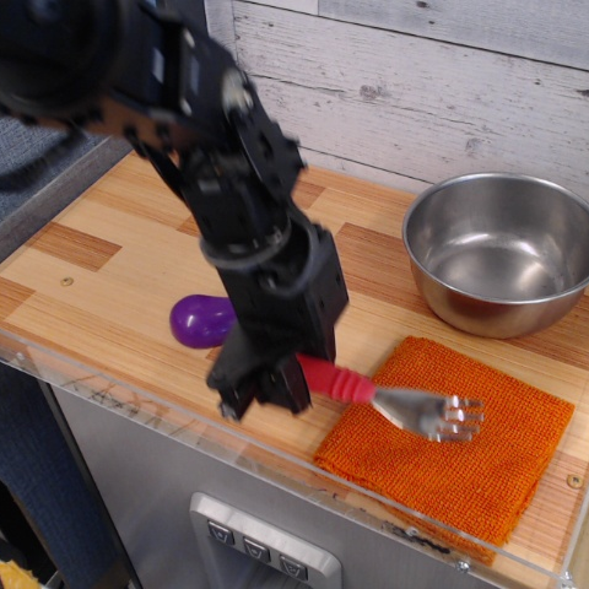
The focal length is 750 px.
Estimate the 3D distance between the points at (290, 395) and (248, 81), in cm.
15.5
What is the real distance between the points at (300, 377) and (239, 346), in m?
0.04
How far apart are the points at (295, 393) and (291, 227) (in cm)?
8.9
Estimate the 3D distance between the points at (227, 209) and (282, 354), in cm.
8.2
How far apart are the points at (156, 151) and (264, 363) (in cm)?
10.9
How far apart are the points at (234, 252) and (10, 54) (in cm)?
13.2
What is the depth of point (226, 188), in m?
0.28
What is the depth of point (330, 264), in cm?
31.9
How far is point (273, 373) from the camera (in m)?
0.34
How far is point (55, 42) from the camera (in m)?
0.18
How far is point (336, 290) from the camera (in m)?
0.33
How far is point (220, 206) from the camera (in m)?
0.29
